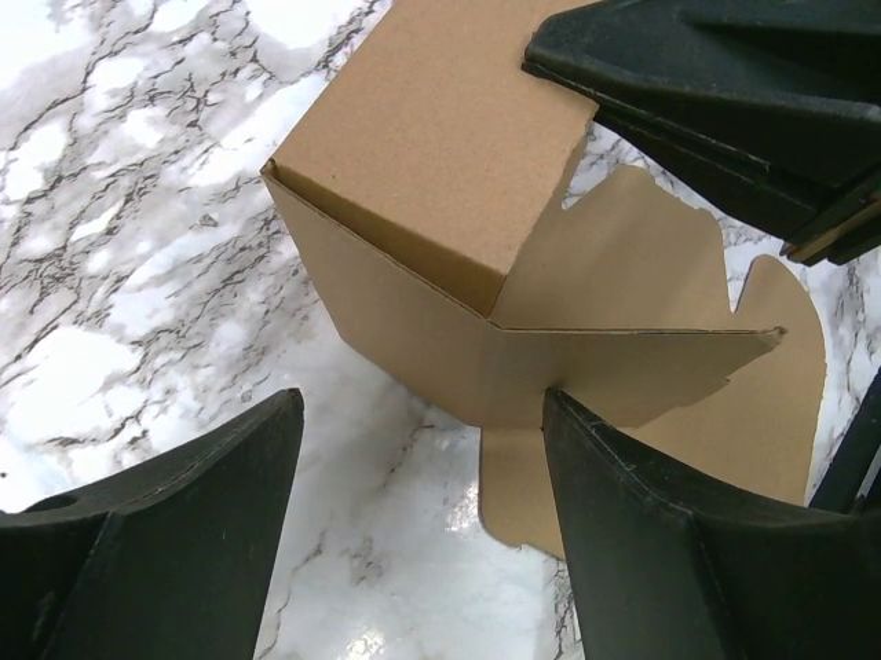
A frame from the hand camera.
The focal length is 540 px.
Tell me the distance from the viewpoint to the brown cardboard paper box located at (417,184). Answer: 0.123 m
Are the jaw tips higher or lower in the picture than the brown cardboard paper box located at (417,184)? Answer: lower
